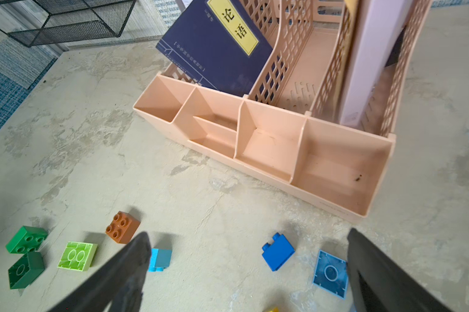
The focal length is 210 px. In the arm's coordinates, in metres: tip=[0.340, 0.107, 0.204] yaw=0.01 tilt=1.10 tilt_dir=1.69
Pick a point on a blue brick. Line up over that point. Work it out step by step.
Blue brick: pixel (278, 250)
Spot straight below the gripper: (283, 274)
Error right in the image ≈ -0.002 m
Error up in the image ≈ 0.019 m
Image right, in the arm's axes = (cos(yaw), sin(yaw)) = (cos(0.01), sin(0.01)) = (1.000, 0.010)
Image up, in the arm's axes = (-sin(yaw), cos(yaw)) = (-0.010, 1.000)
Move = error right × image right + error up × image up = -0.002 × (1.000, 0.010) + 0.019 × (-0.010, 1.000) = (-0.002, 0.019) m
Target = tip + move = (0.340, 0.107) + (-0.002, 0.019) = (0.338, 0.126) m
Distance to move = √((-0.002)² + 0.019²) = 0.019 m
Lined up to begin with (within 0.02 m)? 0.019 < 0.02, so yes
